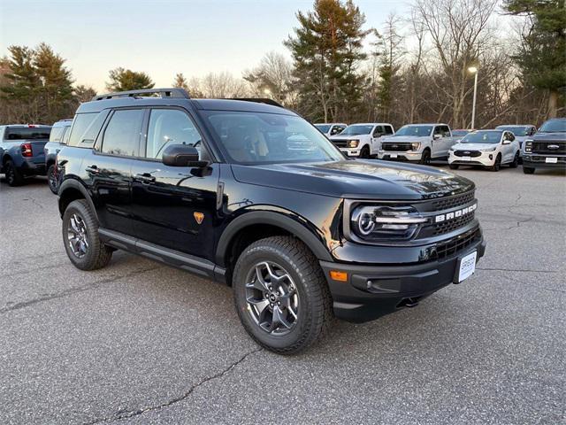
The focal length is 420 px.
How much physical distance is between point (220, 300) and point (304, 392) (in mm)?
1573

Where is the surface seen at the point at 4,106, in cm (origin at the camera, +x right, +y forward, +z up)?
(-3046, 4562, 1157)

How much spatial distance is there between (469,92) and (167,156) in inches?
1430

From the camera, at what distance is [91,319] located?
350cm

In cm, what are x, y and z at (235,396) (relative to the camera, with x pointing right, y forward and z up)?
(-28, 246, -108)

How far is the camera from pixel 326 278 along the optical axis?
2.57 m

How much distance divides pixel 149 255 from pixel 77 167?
158 centimetres

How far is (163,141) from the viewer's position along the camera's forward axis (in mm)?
3721

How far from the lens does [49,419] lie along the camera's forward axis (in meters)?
2.25

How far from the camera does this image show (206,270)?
3287 millimetres

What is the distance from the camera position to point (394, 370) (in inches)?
107

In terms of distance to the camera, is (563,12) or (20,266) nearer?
(20,266)

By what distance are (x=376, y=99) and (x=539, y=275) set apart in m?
41.3

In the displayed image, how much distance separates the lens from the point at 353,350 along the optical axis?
2.98 m

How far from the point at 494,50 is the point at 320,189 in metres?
37.8

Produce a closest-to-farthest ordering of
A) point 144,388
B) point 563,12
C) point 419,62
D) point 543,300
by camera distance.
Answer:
point 144,388
point 543,300
point 563,12
point 419,62

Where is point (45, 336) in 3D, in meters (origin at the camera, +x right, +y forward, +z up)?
(-1.82, 3.19, -0.95)

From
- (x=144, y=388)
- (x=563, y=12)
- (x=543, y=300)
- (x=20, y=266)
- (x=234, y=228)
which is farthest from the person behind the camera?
(x=563, y=12)

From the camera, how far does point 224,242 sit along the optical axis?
3100 mm

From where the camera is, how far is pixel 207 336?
3.19m

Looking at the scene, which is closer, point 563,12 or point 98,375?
point 98,375

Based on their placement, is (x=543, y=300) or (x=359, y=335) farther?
(x=543, y=300)

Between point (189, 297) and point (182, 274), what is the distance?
0.71 meters
